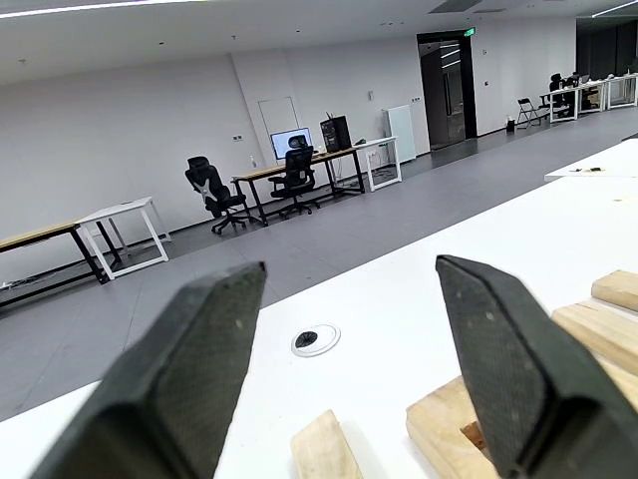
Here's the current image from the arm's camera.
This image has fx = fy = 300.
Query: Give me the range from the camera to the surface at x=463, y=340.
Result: 83 mm.
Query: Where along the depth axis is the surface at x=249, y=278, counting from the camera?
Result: 86 mm.
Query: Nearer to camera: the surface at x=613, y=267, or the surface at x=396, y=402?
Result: The surface at x=396, y=402.
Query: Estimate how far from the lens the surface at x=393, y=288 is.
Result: 435 mm.
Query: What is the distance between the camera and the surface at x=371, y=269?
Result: 509 mm.
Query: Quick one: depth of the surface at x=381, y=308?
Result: 394 mm.
